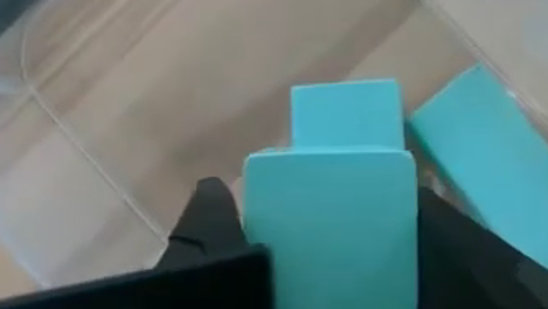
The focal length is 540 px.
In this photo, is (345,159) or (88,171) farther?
(88,171)

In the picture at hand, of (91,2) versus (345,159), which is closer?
(345,159)

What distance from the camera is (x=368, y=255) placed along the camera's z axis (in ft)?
0.309

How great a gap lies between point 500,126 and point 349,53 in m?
0.056

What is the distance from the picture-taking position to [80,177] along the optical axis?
7.52 inches

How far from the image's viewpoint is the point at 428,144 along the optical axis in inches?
5.99

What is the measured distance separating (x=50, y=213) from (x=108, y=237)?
0.072 ft

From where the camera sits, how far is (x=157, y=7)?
186mm

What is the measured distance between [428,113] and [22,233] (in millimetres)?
143

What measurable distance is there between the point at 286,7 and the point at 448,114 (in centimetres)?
6.7

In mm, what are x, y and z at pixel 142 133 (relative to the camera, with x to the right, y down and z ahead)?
(-44, -8, 188)

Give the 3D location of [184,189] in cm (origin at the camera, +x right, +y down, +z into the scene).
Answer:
(-3.0, 1.1, 18.5)

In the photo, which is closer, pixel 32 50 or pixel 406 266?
pixel 406 266

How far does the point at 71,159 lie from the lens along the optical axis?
19.2cm

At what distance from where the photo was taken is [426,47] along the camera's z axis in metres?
0.172

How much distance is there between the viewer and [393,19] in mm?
174

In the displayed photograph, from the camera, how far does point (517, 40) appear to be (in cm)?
16.8

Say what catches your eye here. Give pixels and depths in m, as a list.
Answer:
- teal block (329, 240): 0.095 m
